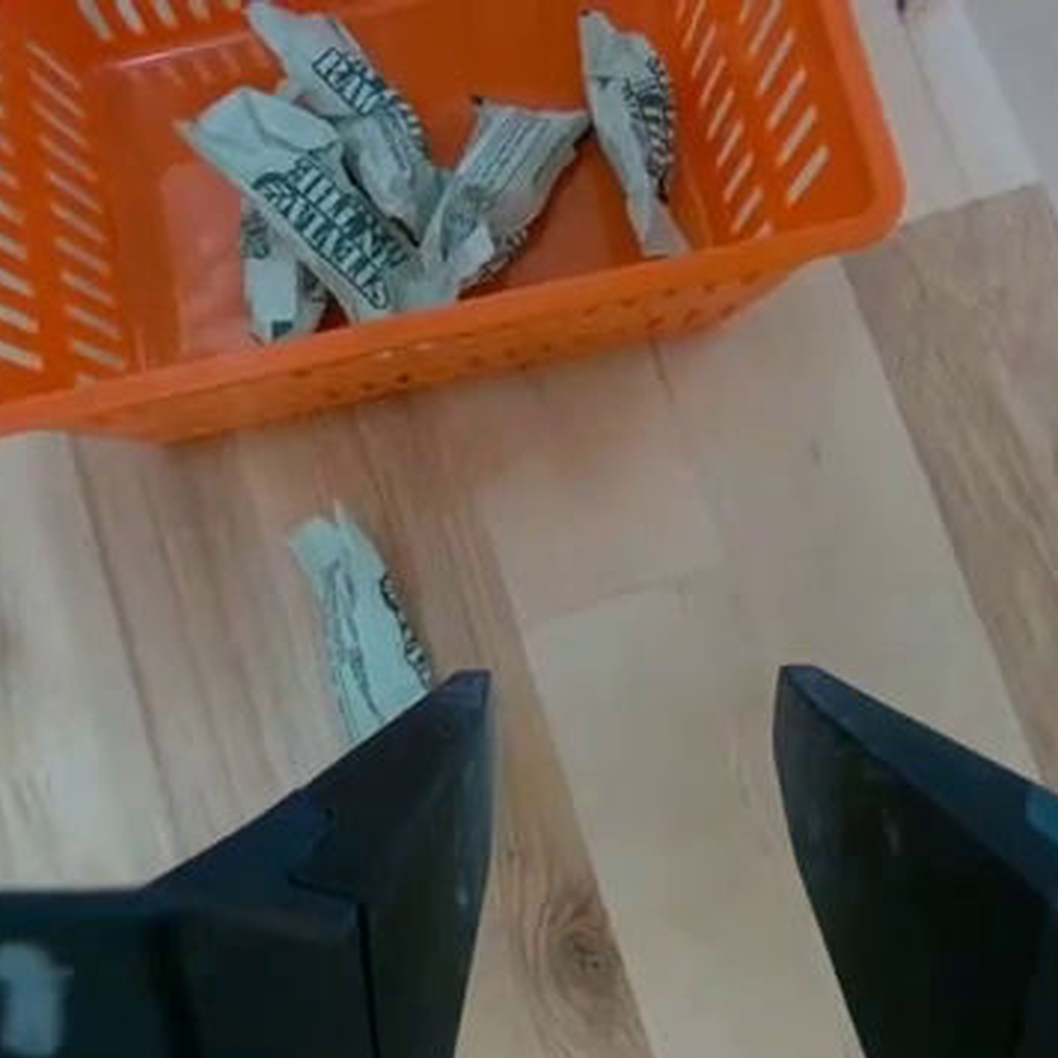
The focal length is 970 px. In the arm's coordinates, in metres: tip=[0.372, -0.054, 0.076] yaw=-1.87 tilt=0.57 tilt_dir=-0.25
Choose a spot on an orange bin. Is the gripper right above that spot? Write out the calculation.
Orange bin: at (46, 402)
Spot straight below the gripper: (625, 733)
Gap right in the image ≈ -0.087 m
Gap up in the image ≈ 0.047 m
Image right, in the arm's axes = (cos(yaw), sin(yaw)) = (cos(-1.87), sin(-1.87)) = (-0.295, -0.956)
Image up, in the arm's axes = (-sin(yaw), cos(yaw)) = (0.956, -0.295)
Move = gap right × image right + gap up × image up = -0.087 × (-0.295, -0.956) + 0.047 × (0.956, -0.295) = (0.071, 0.069) m
Target = tip + move = (0.372, -0.054) + (0.071, 0.069) = (0.443, 0.015) m
Distance to move = √(0.071² + 0.069²) = 0.099 m
Lined up (within 0.02 m)? 0.099 ≥ 0.02, so no
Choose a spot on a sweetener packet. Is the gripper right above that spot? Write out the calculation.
Sweetener packet: at (367, 619)
Spot straight below the gripper: (625, 733)
Gap right in the image ≈ -0.048 m
Gap up in the image ≈ 0.021 m
Image right, in the arm's axes = (cos(yaw), sin(yaw)) = (cos(-1.87), sin(-1.87)) = (-0.295, -0.956)
Image up, in the arm's axes = (-sin(yaw), cos(yaw)) = (0.956, -0.295)
Move = gap right × image right + gap up × image up = -0.048 × (-0.295, -0.956) + 0.021 × (0.956, -0.295) = (0.034, 0.040) m
Target = tip + move = (0.372, -0.054) + (0.034, 0.040) = (0.406, -0.014) m
Distance to move = √(0.034² + 0.040²) = 0.052 m
Lined up (within 0.02 m)? 0.052 ≥ 0.02, so no
